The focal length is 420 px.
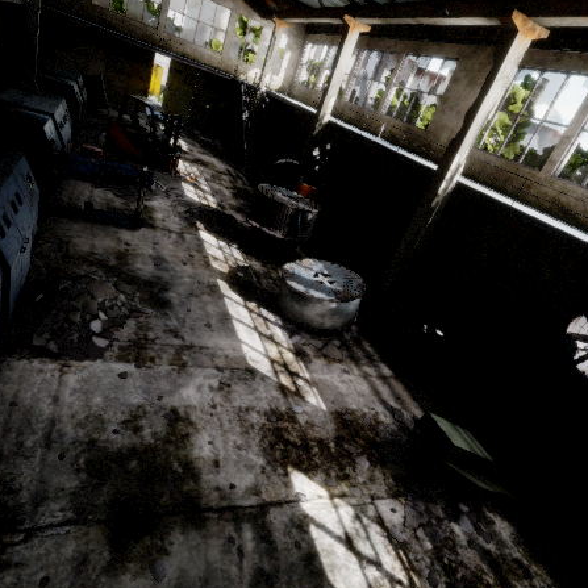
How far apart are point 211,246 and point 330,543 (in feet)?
29.2

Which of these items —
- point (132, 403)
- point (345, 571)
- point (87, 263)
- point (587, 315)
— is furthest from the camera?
point (587, 315)

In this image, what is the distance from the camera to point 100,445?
540cm

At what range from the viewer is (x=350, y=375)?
8.91 m

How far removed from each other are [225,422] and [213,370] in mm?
1251

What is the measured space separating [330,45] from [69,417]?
85.7ft

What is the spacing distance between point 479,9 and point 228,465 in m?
12.4

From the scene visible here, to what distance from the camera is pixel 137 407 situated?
20.2ft

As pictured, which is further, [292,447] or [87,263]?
[87,263]

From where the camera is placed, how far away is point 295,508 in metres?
5.59

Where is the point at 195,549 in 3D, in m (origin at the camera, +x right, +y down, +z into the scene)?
(-1.12, 2.88, 4.67)

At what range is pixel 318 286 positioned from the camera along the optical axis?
32.6 feet

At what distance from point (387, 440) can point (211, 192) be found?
12956mm

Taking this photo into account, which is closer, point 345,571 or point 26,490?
point 26,490

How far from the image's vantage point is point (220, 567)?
4599 millimetres

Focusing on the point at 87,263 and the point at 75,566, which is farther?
the point at 87,263

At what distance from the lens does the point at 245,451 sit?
614cm

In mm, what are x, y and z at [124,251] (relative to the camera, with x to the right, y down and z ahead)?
(-4175, -1022, 10255)

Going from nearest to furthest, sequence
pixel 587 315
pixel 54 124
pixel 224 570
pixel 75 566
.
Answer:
pixel 75 566
pixel 224 570
pixel 587 315
pixel 54 124

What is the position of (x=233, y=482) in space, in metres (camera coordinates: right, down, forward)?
(-0.83, 2.54, 5.62)

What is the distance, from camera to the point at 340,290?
32.7 ft

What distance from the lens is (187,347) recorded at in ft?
25.6

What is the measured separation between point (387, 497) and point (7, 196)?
775cm
